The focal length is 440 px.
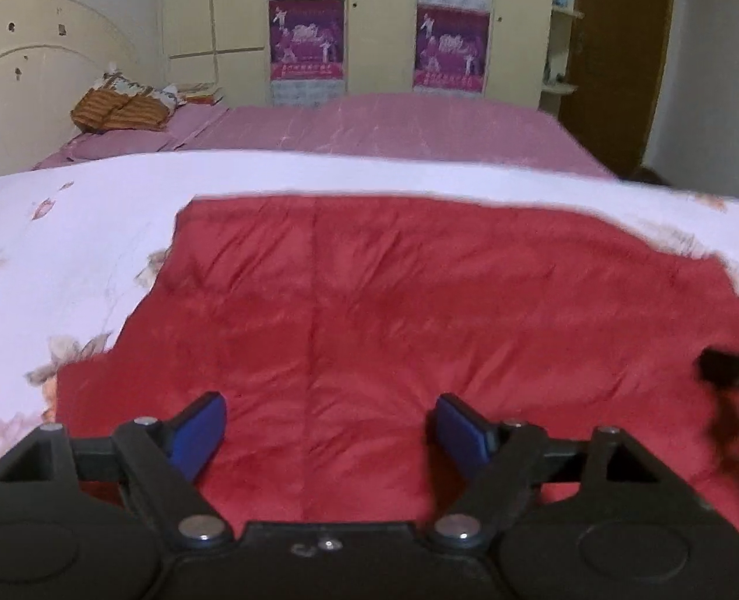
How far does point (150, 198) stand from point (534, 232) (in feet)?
1.073

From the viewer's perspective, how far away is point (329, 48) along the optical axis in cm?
192.8

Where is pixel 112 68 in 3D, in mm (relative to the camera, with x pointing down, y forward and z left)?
(-959, 1360, 1032)

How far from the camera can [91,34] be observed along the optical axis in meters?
1.159

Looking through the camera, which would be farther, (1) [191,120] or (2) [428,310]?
(1) [191,120]

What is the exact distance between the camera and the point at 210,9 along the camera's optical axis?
174.1 cm

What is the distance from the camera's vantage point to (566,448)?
93 mm

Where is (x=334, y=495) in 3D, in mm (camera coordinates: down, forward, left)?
(71, 147, 12)

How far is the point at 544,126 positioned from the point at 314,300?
1615mm

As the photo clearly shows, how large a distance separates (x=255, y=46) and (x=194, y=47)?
33.4 centimetres

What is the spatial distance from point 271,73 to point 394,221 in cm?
212.8

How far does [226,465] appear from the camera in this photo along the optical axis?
0.153 meters

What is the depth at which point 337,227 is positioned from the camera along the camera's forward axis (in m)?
0.255

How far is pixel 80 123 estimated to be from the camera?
120.0 centimetres

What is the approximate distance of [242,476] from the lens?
0.494ft

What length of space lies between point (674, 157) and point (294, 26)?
8.840 ft

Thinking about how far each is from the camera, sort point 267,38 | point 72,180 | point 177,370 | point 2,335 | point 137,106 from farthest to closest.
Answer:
1. point 267,38
2. point 137,106
3. point 72,180
4. point 2,335
5. point 177,370

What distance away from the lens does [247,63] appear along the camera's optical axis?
1.949m

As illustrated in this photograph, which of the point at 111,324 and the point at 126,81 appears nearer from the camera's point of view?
the point at 111,324

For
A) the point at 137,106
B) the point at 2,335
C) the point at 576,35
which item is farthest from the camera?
the point at 576,35

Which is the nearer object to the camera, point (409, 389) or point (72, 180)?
point (409, 389)

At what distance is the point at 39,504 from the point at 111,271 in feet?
0.886

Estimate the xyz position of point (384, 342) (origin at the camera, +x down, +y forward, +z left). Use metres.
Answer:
(0.020, 0.211, -0.007)
